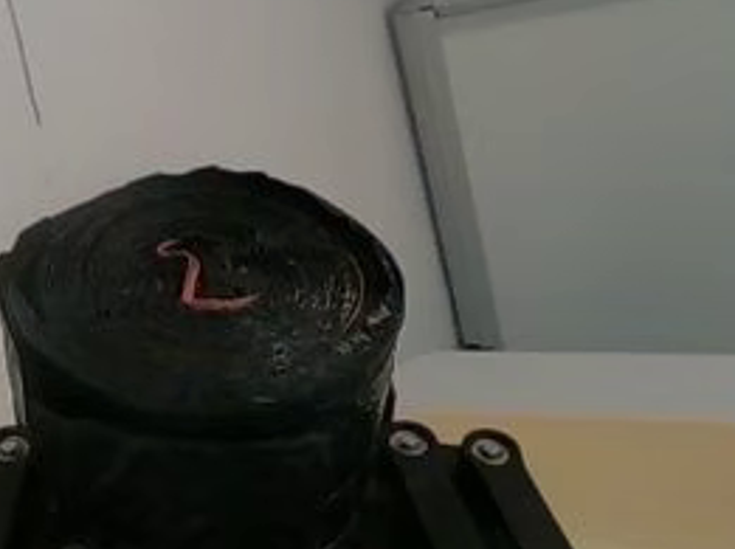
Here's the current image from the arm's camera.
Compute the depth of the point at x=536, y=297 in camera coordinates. Roughly 85.0 cm from the viewpoint.
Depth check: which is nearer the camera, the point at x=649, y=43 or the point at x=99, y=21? The point at x=99, y=21 is nearer the lens.
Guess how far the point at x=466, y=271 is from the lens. About 85.7 cm from the camera.
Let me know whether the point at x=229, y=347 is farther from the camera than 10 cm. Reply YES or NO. YES
